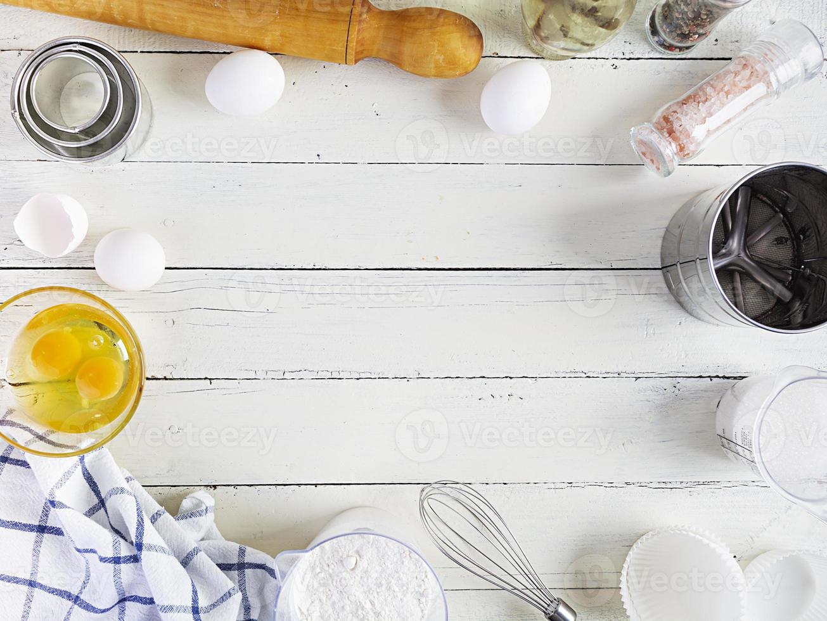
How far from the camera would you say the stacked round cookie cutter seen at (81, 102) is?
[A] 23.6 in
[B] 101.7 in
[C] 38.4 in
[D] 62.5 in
A
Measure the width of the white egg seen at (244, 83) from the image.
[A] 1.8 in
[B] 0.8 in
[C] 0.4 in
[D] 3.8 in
A
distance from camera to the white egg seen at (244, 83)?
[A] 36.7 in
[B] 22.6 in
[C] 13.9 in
B
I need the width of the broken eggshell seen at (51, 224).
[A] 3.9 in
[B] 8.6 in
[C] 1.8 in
C
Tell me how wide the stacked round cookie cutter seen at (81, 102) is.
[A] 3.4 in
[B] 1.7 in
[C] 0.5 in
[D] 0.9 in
A
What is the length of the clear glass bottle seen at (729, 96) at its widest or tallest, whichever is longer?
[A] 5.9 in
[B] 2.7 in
A
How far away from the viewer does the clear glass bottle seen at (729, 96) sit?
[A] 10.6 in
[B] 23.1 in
B
